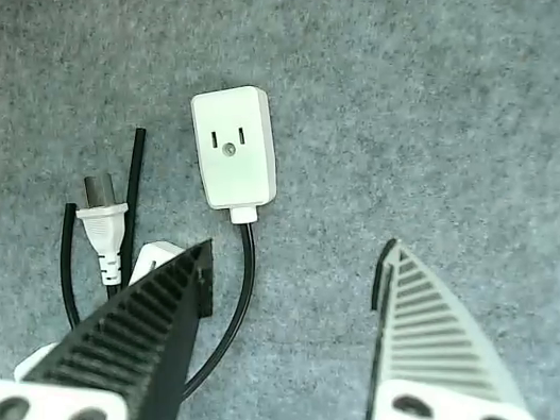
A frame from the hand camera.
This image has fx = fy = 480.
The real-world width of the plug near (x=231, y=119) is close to 3.0 centimetres.
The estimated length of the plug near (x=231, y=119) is 5.5 centimetres.
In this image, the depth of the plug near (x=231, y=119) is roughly 19.2 centimetres.
